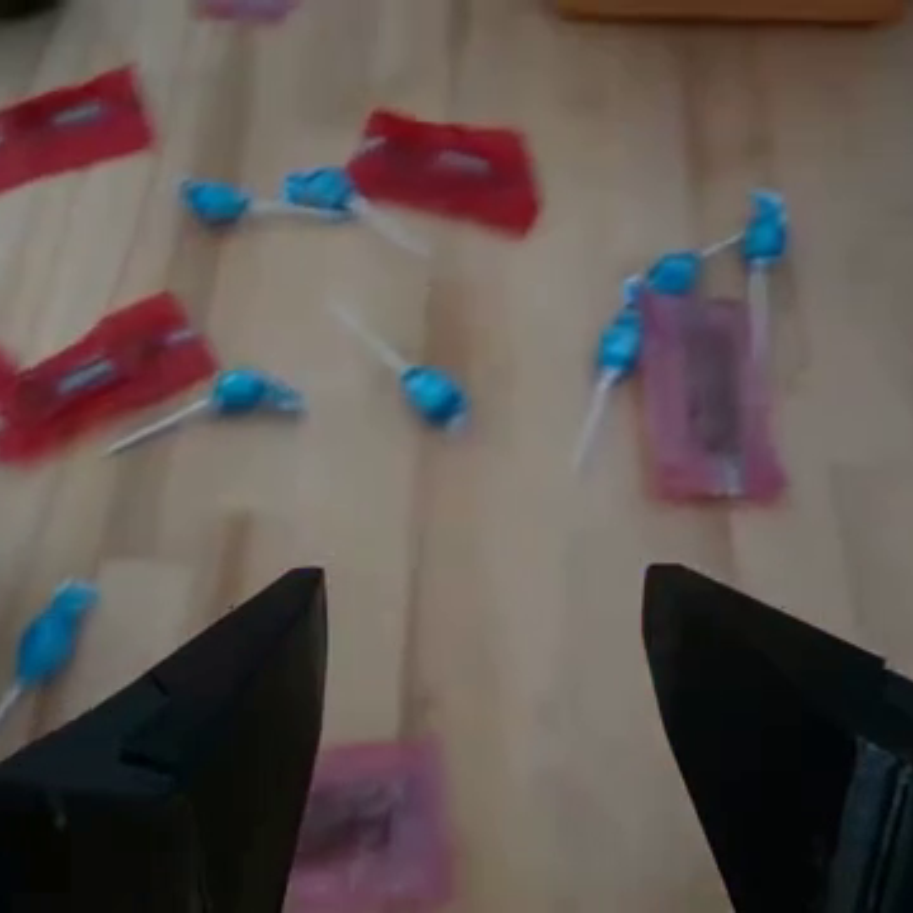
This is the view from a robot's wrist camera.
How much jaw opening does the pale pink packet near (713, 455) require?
The real width of the pale pink packet near (713, 455) is roughly 2.3 inches.
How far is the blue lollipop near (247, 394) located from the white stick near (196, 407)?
From the blue lollipop near (247, 394) to the white stick near (196, 407) it is 1.2 inches.
